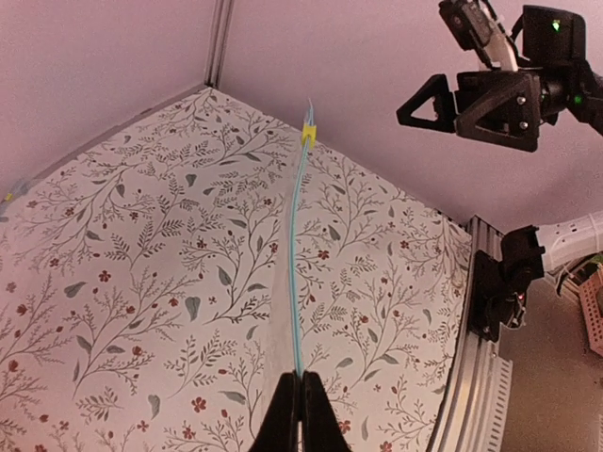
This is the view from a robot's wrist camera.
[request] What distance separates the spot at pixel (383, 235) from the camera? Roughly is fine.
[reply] about 55 cm
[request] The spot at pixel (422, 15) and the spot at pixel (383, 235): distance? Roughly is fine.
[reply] about 42 cm
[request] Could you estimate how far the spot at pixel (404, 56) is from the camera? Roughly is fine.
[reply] about 55 cm
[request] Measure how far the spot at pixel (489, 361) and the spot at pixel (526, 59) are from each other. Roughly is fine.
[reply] about 44 cm
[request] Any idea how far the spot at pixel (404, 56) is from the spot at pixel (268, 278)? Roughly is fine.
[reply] about 48 cm
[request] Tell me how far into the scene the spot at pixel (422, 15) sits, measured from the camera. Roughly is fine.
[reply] about 48 cm
